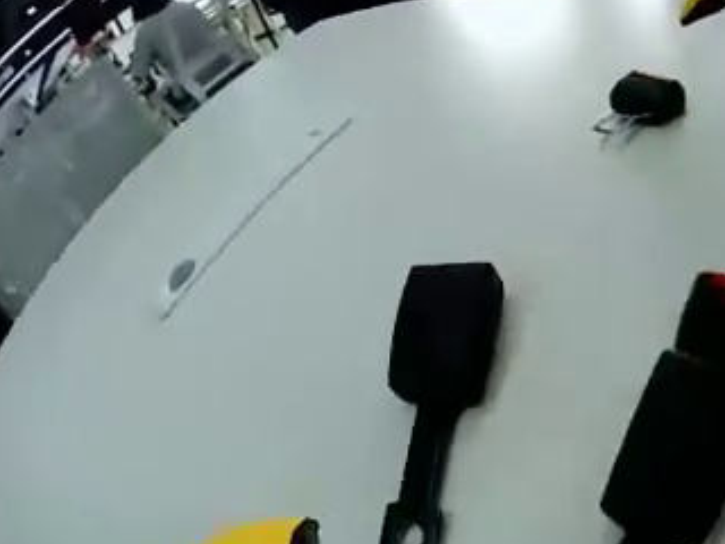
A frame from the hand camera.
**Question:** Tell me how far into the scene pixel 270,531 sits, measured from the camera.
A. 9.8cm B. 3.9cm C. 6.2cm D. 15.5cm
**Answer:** A.

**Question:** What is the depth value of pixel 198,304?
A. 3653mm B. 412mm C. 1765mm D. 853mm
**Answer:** B.

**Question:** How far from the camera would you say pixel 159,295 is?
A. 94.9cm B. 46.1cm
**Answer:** B.

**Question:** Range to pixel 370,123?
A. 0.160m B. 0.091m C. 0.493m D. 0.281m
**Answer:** C.

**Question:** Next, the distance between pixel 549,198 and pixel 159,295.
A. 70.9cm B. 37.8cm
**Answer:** B.

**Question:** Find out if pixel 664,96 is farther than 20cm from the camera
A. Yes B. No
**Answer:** A.

